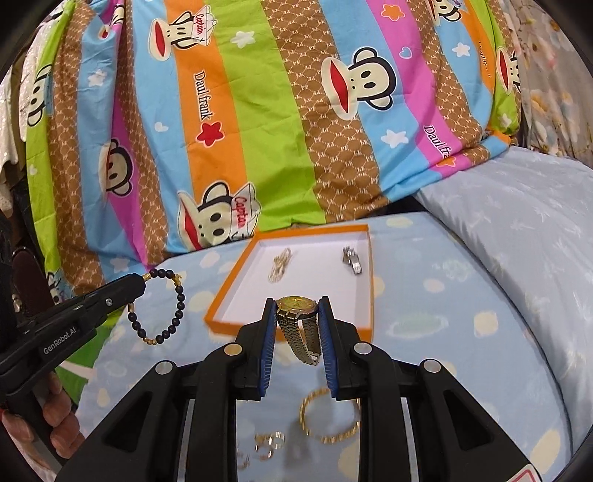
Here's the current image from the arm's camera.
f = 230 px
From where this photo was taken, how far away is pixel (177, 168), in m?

Roughly 0.468 m.

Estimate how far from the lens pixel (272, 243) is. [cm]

42.9 cm from the camera.

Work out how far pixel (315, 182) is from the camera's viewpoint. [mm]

Pixel (315, 182) sits about 495 mm away.

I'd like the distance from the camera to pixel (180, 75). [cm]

Looks like 42.0 cm.

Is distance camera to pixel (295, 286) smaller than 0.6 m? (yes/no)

yes

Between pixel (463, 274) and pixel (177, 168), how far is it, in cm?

Roughly 60.2 cm.

